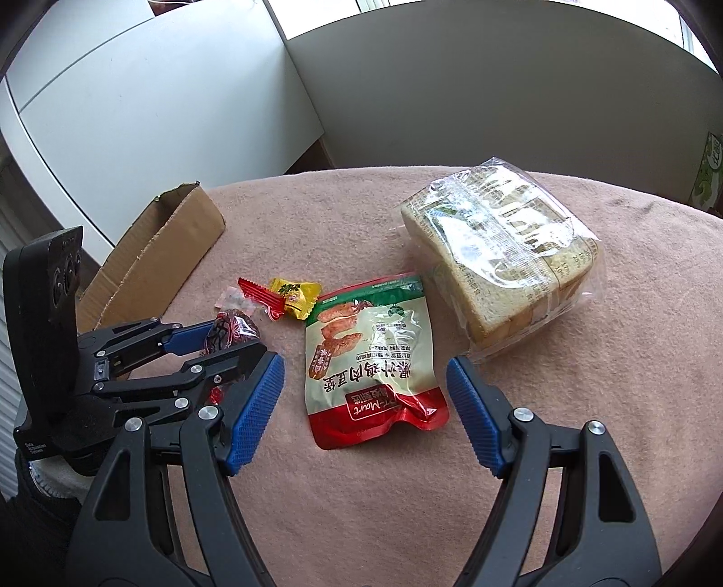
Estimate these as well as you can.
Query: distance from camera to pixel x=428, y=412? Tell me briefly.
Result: Pixel x=428, y=412 lies at roughly 4.5 inches from the camera.
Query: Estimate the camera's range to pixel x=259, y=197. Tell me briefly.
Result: The estimated depth of pixel x=259, y=197 from the camera is 12.1 inches.
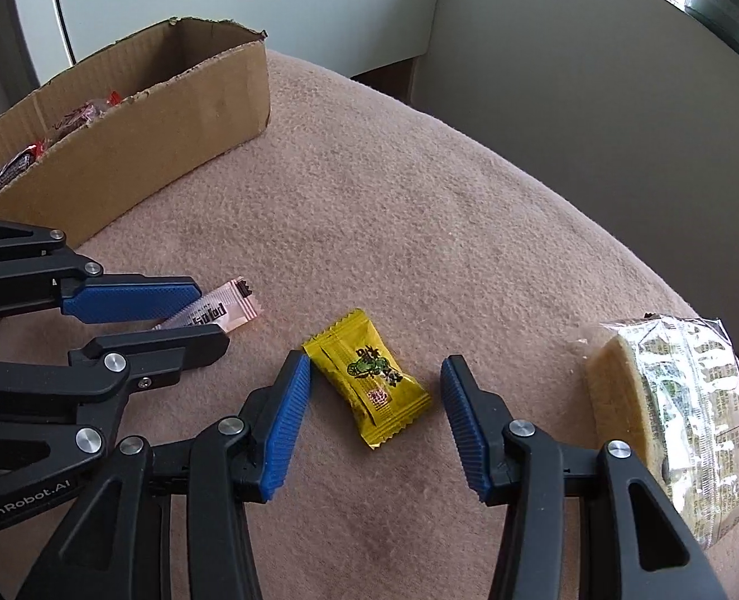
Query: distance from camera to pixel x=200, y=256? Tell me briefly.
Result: Pixel x=200, y=256 lies at roughly 5.7 inches from the camera.
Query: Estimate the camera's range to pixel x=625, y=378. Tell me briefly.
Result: The estimated depth of pixel x=625, y=378 from the camera is 4.0 inches.
